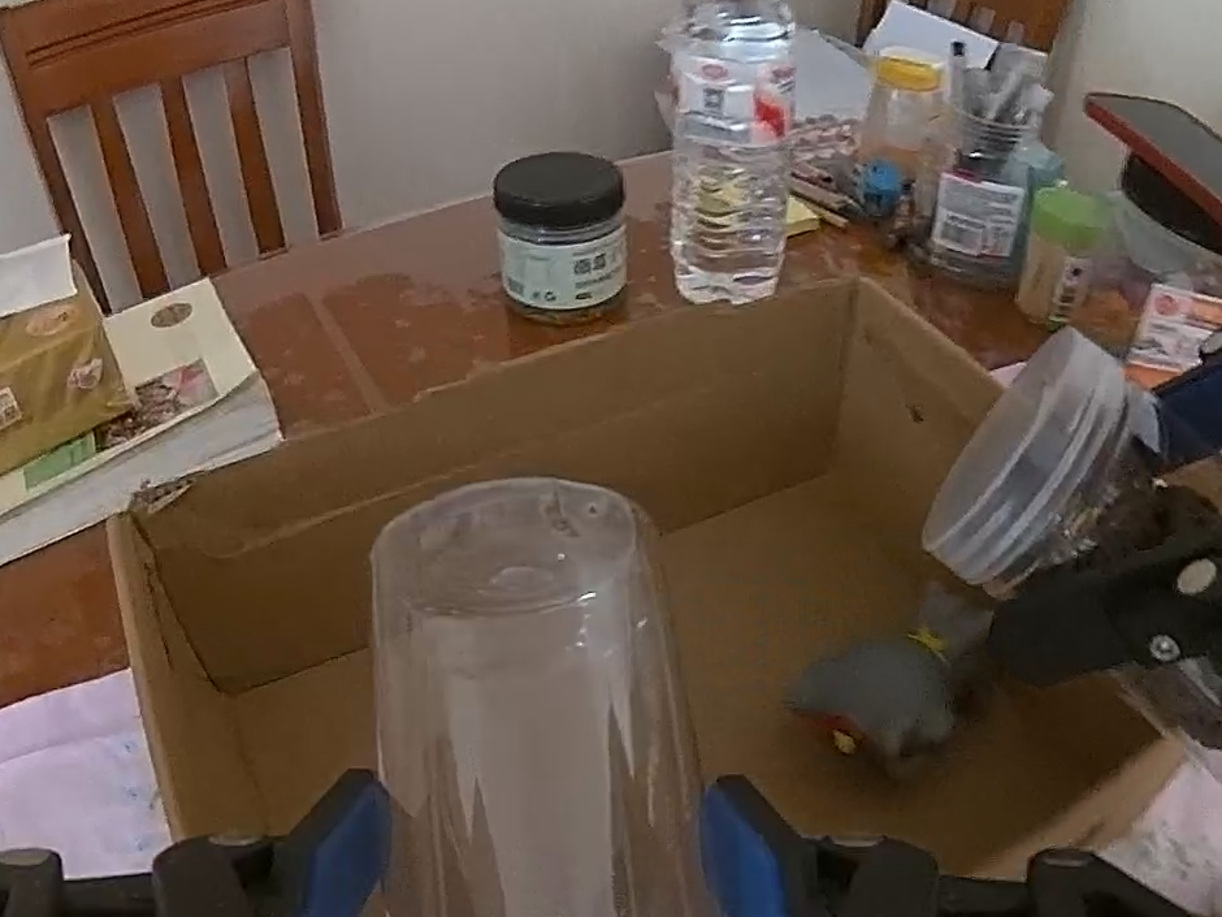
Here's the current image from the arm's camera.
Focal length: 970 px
**How wide must the gripper open to fit around the black-lidded jar at (559, 237), in cm?**
6.8

**what is distance of the black-lidded jar at (559, 237) to the camera
Give it in cm.**
48.6

**What's the as-the-crow-flies distance from the grey toy at (885, 705) to the open cardboard box at (559, 416), in cm?**
15.3

**closer to camera: the open cardboard box at (559, 416) or the grey toy at (885, 705)?**
grey toy

